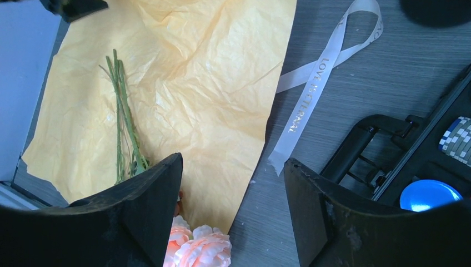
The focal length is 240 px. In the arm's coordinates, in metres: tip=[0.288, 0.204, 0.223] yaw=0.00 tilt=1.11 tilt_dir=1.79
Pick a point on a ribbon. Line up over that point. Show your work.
Ribbon: at (311, 74)
Spot straight below the gripper: (292, 171)
Error right in the image ≈ 0.032 m
Error up in the image ≈ 0.136 m
Image right, in the arm's axes = (cos(yaw), sin(yaw)) = (cos(0.00), sin(0.00)) = (1.000, 0.000)
Image up, in the arm's axes = (-sin(yaw), cos(yaw)) = (0.000, 1.000)
Move = error right × image right + error up × image up = 0.032 × (1.000, 0.000) + 0.136 × (0.000, 1.000) = (0.032, 0.136) m
New position = tip + move = (0.288, 0.204) + (0.032, 0.136) = (0.320, 0.340) m
Distance to move = √(0.032² + 0.136²) = 0.140 m
Lined up before the move (within 0.02 m)? 0.140 ≥ 0.02, so no
